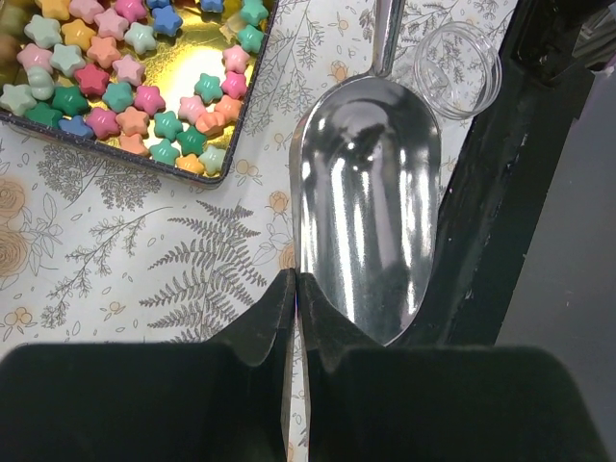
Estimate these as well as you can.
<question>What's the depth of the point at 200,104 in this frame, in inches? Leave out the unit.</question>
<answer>12.1</answer>
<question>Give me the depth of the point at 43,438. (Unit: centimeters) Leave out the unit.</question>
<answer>2.9</answer>
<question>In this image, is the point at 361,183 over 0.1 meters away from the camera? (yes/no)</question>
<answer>Yes.</answer>
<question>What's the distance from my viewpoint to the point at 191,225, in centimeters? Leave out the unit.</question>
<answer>32.0</answer>
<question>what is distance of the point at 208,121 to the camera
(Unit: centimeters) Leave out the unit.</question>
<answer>30.0</answer>
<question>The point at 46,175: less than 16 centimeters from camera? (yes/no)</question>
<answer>No.</answer>
